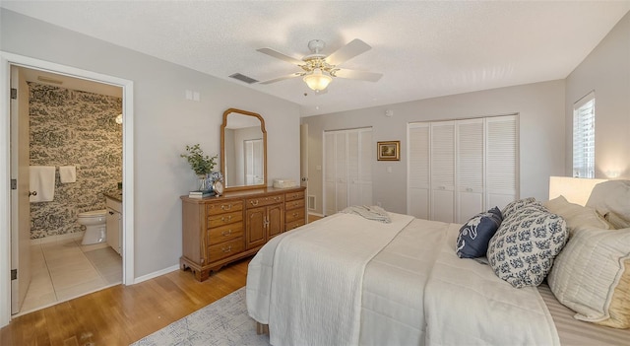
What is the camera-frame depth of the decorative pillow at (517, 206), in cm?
168.3
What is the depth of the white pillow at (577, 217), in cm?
130.1
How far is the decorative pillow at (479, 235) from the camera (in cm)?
149.7
